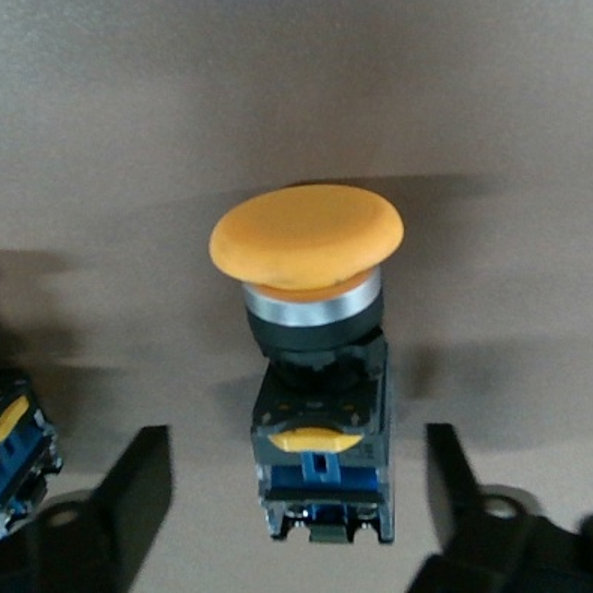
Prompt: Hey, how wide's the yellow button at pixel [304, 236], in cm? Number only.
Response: 3.9

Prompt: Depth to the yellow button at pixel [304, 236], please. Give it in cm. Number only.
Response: 11.3

